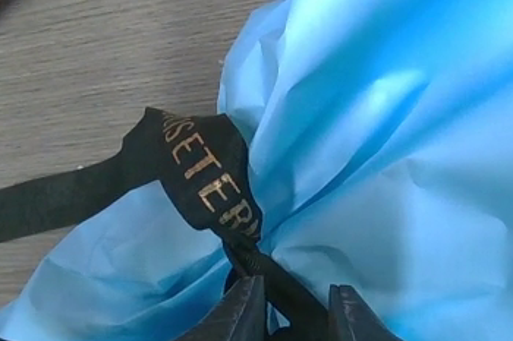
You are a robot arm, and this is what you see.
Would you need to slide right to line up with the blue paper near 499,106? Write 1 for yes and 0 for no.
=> 1
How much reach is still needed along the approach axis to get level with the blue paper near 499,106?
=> Approx. 2.7cm.
